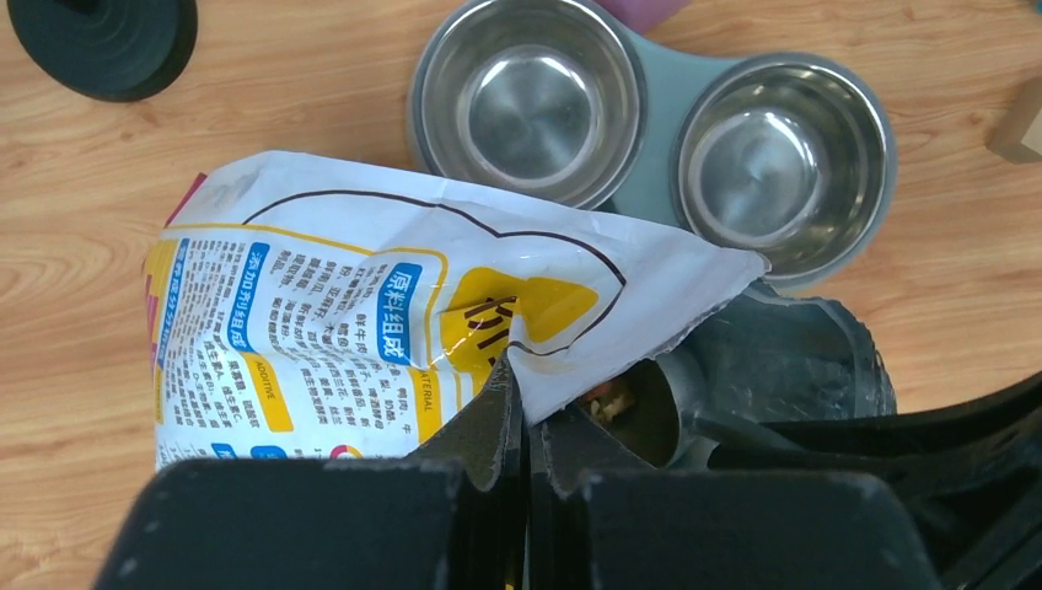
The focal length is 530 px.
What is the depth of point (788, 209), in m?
0.349
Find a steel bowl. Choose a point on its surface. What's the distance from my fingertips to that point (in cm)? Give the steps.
Where the fingertips would meet: pixel (525, 362), depth ≈ 14.9 cm
Steel bowl: pixel (526, 101), depth ≈ 33.6 cm
Ahead = object depth - fingertip depth = 33.6 - 14.9 = 18.7 cm
Right of the fingertips ≈ -0.1 cm
Down from the fingertips ≈ -14.4 cm
Straight-line distance = sqrt(ahead^2 + right^2 + down^2) = sqrt(18.7^2 + (-0.1)^2 + (-14.4)^2) = 23.6 cm
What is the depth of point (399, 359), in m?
0.159
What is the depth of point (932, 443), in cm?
17.0
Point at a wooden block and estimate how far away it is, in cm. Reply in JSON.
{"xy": [1014, 144], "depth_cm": 33.8}
